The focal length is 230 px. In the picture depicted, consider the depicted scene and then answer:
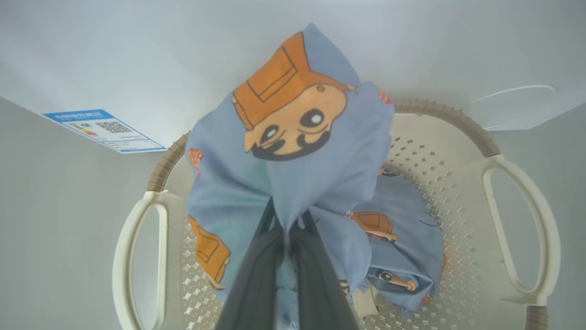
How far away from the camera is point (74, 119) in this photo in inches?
8.12

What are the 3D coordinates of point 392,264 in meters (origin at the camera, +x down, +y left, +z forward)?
(0.088, -0.085, 0.187)

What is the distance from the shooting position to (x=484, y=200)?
0.18 m

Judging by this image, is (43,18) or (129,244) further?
(129,244)

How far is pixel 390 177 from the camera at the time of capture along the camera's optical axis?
0.25 meters

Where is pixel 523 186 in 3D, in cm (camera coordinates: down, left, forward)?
(1.9, -16.6, 15.2)

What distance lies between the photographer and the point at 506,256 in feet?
0.54

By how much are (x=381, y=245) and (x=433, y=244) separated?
0.06 metres

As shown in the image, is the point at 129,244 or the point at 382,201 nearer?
the point at 129,244

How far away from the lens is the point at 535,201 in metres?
0.14

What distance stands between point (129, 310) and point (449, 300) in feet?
0.86

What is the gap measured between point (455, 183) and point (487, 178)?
27 mm

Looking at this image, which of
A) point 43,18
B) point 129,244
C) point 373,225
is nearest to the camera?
point 43,18

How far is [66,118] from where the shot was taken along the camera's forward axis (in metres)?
0.20

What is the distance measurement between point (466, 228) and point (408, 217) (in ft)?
0.16

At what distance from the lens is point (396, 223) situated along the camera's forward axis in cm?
21.5

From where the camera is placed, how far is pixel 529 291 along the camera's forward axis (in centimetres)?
14.6
